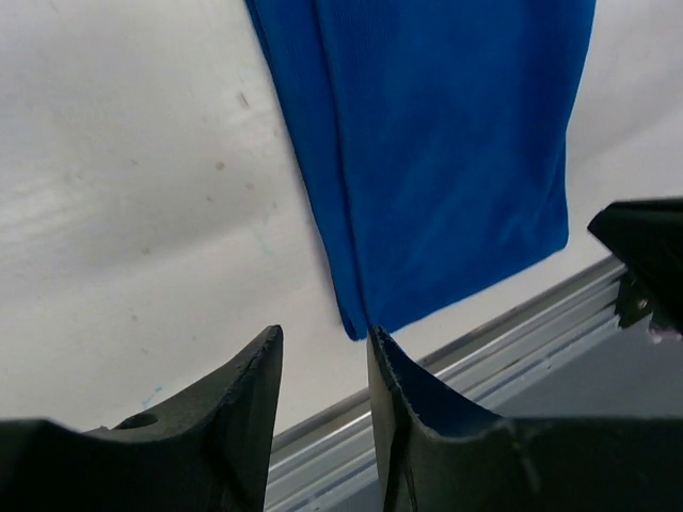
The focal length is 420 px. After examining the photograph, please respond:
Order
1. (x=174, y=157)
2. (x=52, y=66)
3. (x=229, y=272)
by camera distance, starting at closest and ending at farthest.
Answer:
(x=52, y=66)
(x=174, y=157)
(x=229, y=272)

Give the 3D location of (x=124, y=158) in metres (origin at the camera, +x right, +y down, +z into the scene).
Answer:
(-0.088, -0.040, 0.161)

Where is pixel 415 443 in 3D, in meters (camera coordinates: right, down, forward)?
(0.009, 0.025, 0.057)

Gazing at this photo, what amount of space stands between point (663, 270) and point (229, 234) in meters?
0.207

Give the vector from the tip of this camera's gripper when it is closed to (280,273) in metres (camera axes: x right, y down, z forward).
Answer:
(-0.028, -0.017, 0.070)

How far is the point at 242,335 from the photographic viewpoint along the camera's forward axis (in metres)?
0.227

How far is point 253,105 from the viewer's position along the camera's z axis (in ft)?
0.564

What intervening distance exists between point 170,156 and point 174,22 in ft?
0.159

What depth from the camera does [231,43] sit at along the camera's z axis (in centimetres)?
15.7

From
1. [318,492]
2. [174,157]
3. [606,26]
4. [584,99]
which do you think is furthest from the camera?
[318,492]

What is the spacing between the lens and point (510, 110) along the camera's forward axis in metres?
0.214

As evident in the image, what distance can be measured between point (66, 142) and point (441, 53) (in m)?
0.155

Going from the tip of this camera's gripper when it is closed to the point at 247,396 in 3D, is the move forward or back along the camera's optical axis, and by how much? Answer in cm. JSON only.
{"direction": "back", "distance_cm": 6.0}

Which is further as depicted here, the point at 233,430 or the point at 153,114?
the point at 153,114

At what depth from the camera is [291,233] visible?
21.0cm

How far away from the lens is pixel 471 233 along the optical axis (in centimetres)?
24.4

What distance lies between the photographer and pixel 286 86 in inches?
6.55

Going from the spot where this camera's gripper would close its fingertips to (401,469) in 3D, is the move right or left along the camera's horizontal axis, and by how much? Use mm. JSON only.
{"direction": "right", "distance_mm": 17}

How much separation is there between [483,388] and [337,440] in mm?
140

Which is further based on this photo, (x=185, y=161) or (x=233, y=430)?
(x=185, y=161)

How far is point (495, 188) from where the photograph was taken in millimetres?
235

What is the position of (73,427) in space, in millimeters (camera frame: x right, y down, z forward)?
(-141, 86, 210)

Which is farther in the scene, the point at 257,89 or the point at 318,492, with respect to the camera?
the point at 318,492

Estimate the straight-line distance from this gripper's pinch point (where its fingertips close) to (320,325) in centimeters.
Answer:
10.1

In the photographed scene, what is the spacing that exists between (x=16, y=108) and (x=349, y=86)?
4.72 inches

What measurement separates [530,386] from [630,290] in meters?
0.126

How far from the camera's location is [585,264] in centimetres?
34.0
